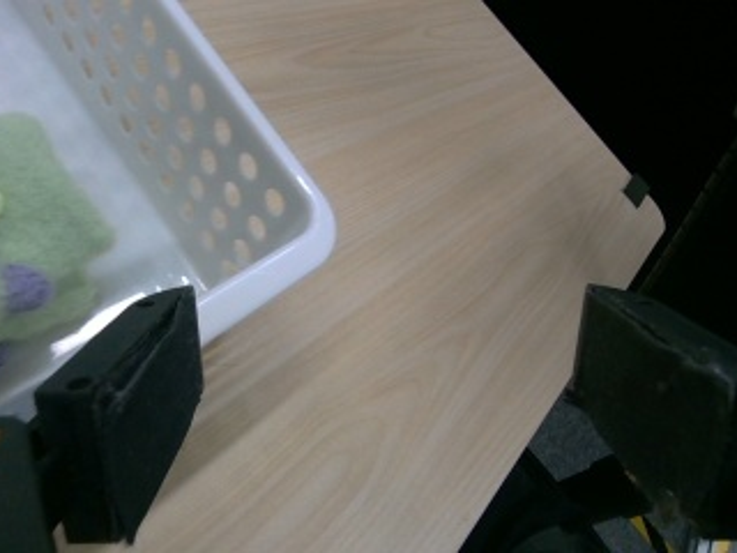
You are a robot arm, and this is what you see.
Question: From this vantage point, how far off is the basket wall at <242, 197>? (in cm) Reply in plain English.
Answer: The basket wall at <242, 197> sits about 17.0 cm away.

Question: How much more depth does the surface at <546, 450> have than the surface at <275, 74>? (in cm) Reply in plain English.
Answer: I'd say 72.8 cm.

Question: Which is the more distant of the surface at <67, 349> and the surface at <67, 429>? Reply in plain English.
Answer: The surface at <67, 349>, I'd say.

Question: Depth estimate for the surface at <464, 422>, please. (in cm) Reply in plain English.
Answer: 24.8 cm.

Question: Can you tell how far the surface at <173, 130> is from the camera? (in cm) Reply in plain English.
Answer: The camera is 18.1 cm from the surface at <173, 130>.

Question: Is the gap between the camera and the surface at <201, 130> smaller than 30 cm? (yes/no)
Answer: yes

